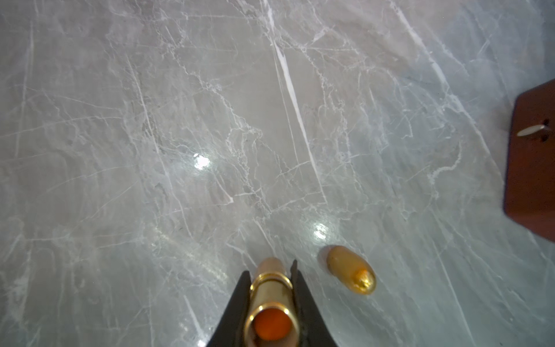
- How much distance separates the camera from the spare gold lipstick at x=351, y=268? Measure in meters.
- Roughly 0.105 meters.
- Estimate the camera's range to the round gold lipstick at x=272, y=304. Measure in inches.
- The round gold lipstick at x=272, y=304 sits about 2.3 inches away.
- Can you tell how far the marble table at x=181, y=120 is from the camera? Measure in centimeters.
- Estimated at 15.5 centimeters.
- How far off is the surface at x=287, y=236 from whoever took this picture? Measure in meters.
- Roughly 0.138 meters from the viewpoint.
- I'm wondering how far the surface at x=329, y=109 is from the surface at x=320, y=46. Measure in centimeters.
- The distance is about 5.6 centimeters.
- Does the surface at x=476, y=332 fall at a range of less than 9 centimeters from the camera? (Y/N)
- N
